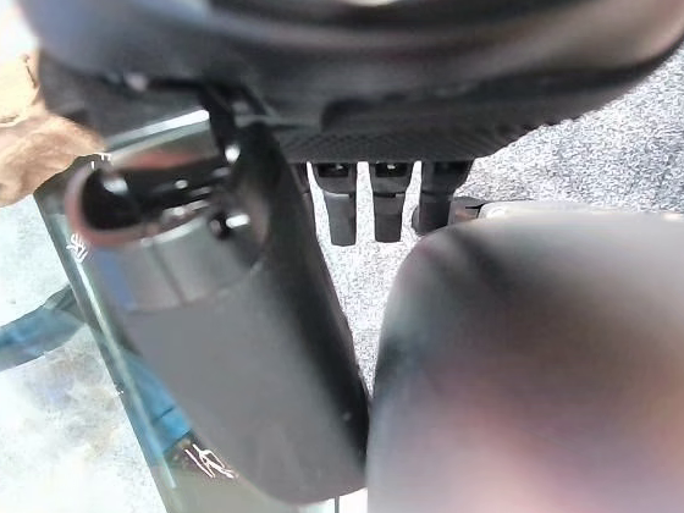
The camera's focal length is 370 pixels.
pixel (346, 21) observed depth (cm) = 4.6
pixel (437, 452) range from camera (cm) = 6.5
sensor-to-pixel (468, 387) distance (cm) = 6.8
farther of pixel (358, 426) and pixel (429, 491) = pixel (358, 426)
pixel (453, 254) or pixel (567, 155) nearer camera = pixel (453, 254)
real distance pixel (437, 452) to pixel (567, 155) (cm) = 69.4
